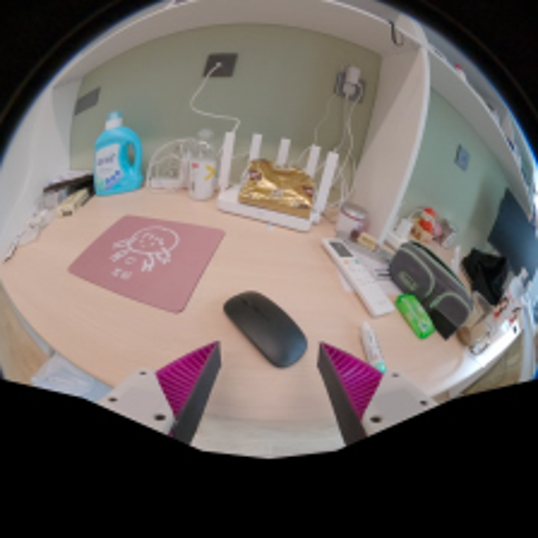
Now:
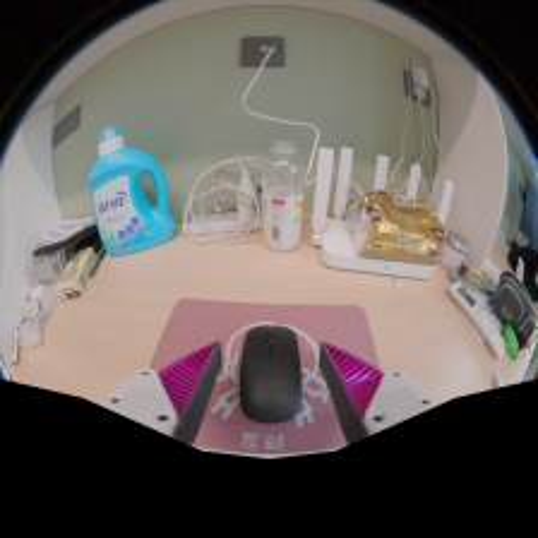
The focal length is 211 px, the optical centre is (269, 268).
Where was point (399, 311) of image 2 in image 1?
[255, 240]
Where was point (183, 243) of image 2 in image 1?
[143, 192]
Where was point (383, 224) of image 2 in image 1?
[260, 182]
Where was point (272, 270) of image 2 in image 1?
[183, 208]
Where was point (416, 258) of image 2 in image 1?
[285, 208]
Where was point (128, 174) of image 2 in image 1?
[119, 143]
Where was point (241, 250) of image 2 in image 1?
[173, 198]
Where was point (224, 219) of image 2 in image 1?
[170, 179]
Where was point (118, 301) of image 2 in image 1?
[93, 216]
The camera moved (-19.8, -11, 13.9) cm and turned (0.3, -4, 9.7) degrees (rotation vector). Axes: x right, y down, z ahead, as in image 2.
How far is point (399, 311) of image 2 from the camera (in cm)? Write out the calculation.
Same point in image 1: (255, 240)
Lens distortion: too large to triangulate
Depth ≈ 26.0 cm
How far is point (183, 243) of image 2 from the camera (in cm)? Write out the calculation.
Same point in image 1: (143, 192)
Lens distortion: too large to triangulate
Depth ≈ 40.6 cm
